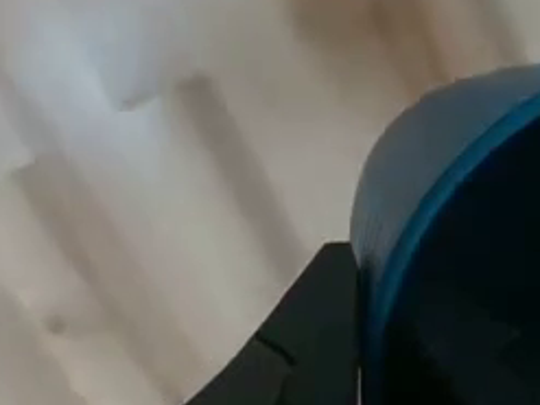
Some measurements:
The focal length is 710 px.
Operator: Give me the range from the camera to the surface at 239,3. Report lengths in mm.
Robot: 323 millimeters
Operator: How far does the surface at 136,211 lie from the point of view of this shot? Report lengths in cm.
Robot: 34.1 centimeters
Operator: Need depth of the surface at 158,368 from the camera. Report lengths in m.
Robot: 0.360 meters
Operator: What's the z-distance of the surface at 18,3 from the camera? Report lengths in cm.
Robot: 31.6 centimeters
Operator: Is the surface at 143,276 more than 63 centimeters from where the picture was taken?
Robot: no
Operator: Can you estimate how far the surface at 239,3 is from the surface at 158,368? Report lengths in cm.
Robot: 18.0 centimeters
